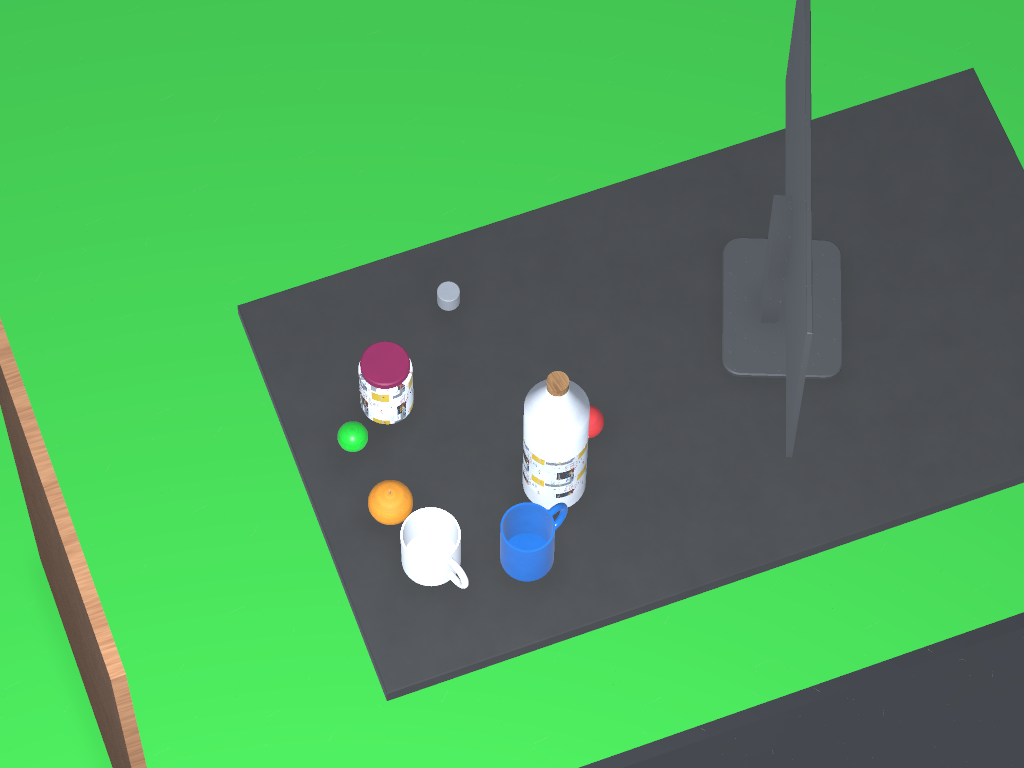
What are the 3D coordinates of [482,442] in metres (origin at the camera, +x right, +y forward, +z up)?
(-0.041, 5.309, -0.082)

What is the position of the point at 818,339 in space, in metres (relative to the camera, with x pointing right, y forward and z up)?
(0.432, 5.372, 0.063)

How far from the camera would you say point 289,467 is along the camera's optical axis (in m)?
5.986

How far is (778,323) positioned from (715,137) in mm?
931

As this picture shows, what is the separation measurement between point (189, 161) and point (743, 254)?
46.69 inches

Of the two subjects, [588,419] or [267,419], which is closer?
[588,419]

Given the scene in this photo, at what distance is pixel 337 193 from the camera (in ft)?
20.362

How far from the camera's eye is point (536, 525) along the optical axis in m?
5.215

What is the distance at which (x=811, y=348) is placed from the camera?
536.6 cm

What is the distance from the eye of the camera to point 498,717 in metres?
5.800

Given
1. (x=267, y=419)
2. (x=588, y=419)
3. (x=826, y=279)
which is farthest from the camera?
(x=267, y=419)

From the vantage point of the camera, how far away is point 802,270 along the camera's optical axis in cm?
493.6

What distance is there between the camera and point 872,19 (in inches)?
250.42

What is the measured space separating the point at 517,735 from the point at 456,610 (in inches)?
25.15

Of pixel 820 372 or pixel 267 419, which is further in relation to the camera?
pixel 267 419

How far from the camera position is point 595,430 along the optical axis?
17.327ft

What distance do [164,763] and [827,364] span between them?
3.976 ft
